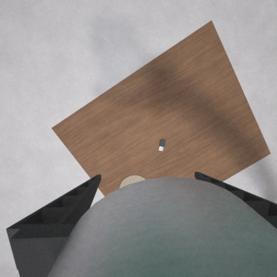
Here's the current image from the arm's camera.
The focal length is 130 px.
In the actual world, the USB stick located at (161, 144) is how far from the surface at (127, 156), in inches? 4.2 inches
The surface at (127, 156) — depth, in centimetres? 38.7 centimetres
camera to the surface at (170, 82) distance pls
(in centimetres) 35.5 centimetres
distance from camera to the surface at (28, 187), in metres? 0.392 metres
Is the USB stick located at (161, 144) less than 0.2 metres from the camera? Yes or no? no
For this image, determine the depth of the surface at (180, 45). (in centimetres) 33.9 centimetres
